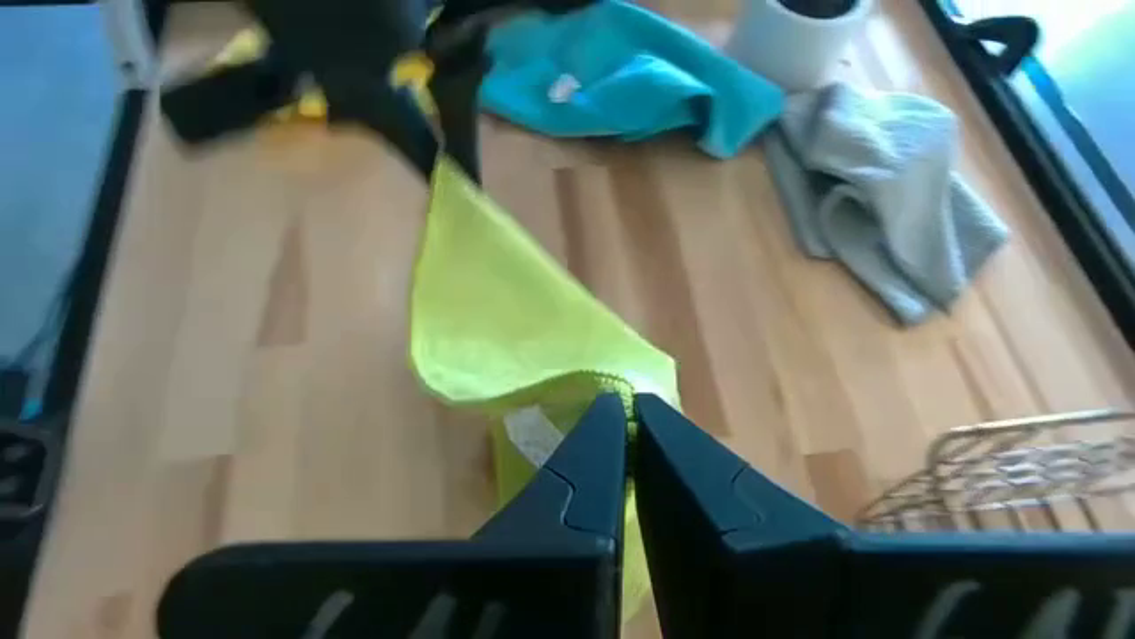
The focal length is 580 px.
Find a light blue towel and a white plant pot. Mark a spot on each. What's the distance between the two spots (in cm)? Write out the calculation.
Light blue towel: pixel (605, 71), depth ≈ 47.8 cm
White plant pot: pixel (786, 43), depth ≈ 48.0 cm
Offset in the image plane ≈ 15.4 cm
Depth offset = 48.0 − 47.8 = 0.2 cm
Straight-line distance = √(offset in the image plane² + depth offset²) = √(15.4² + 0.2²) = 15.4 cm
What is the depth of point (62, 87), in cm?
45.6
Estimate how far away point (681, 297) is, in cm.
41.6
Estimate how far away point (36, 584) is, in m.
0.31
